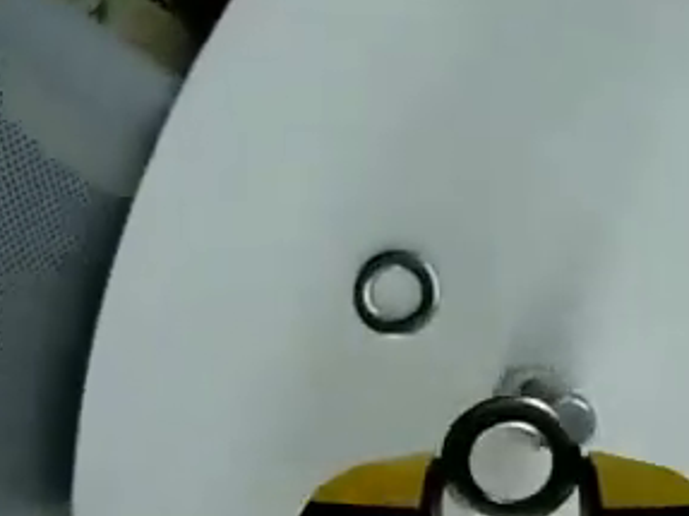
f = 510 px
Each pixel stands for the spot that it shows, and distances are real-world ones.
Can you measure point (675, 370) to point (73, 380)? 319 millimetres
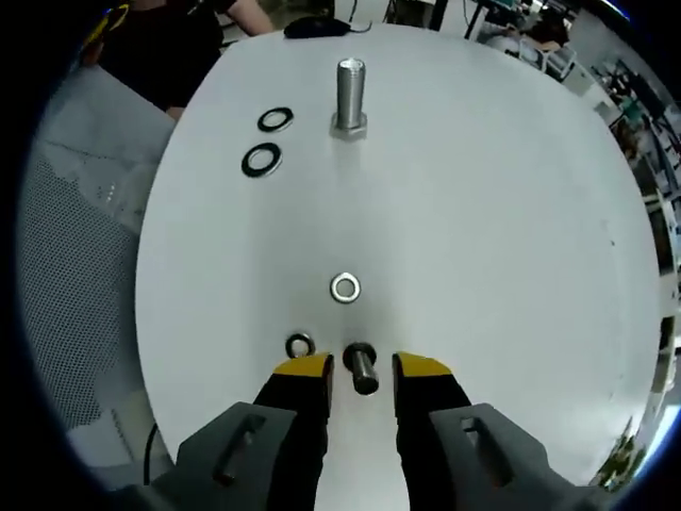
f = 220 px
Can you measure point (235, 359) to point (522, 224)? 255 millimetres
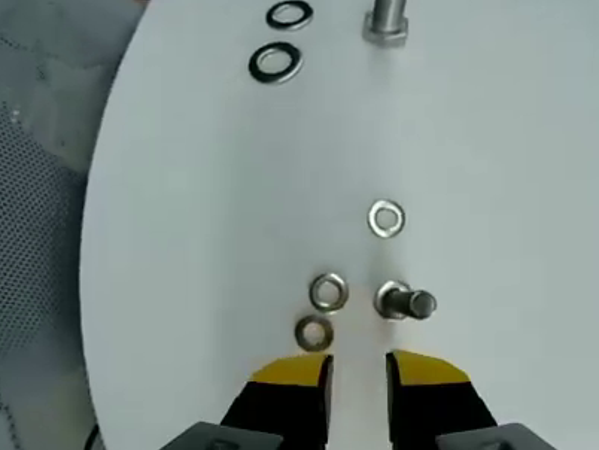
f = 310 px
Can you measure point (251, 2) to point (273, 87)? 100 millimetres
